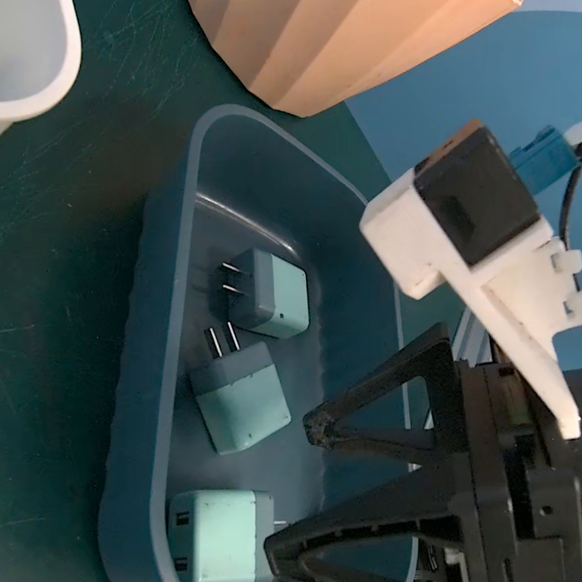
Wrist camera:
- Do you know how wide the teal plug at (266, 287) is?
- Around 4.6 centimeters
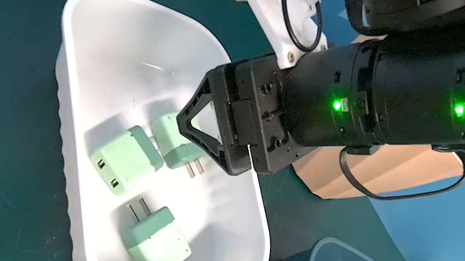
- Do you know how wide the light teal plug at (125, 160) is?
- Around 4.8 centimeters
